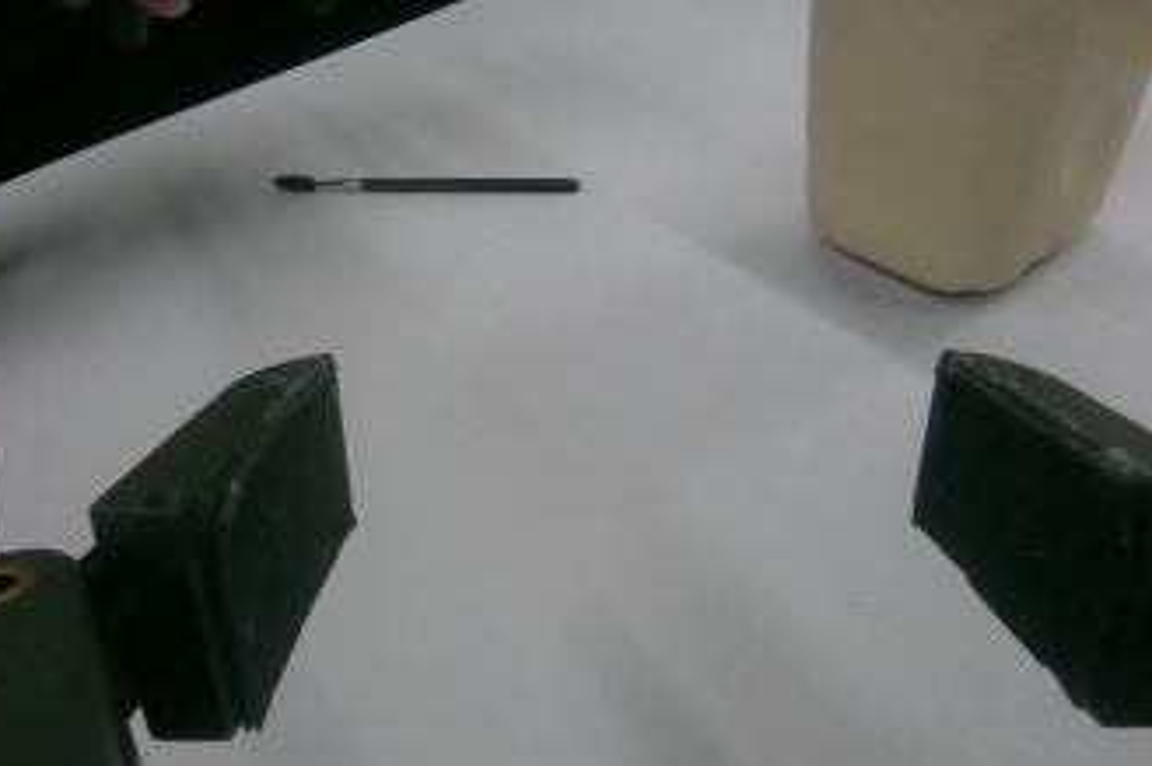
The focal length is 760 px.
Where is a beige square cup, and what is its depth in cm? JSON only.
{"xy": [975, 96], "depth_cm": 20.4}
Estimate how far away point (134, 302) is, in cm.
35.5
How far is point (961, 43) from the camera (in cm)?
19.8
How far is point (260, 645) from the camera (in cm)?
7.7
